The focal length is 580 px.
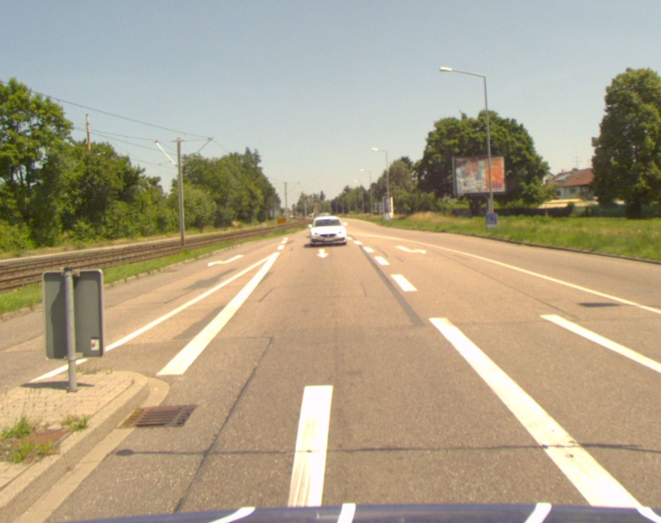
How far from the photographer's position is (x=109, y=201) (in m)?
51.4

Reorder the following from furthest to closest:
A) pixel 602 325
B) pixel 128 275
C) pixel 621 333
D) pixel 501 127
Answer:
pixel 501 127 → pixel 128 275 → pixel 602 325 → pixel 621 333

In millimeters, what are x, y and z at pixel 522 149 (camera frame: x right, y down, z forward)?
(25102, -14687, 73262)

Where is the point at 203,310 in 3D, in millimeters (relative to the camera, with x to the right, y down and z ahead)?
(-2359, 899, 11078)

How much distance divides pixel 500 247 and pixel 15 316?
19.4 metres

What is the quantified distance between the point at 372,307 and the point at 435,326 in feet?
7.02

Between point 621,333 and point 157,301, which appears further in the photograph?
point 157,301

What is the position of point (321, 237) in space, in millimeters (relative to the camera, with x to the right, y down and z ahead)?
(-379, -1192, 27643)

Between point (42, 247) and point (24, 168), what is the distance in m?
6.12

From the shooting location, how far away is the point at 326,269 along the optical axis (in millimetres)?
17466

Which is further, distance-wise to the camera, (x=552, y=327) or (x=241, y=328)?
(x=241, y=328)

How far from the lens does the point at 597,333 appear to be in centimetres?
755

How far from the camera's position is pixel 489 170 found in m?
40.4

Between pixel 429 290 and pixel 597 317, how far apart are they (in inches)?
152

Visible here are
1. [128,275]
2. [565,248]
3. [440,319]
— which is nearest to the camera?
[440,319]

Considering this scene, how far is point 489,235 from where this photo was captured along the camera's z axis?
104 feet

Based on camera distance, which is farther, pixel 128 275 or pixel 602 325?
pixel 128 275

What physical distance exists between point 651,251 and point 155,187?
5498 cm

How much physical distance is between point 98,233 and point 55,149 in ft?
40.3

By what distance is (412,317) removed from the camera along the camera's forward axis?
9.10 metres

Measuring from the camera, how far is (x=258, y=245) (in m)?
34.1

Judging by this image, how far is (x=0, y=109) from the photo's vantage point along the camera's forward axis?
37.0 metres

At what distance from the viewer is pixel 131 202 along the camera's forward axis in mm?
55635
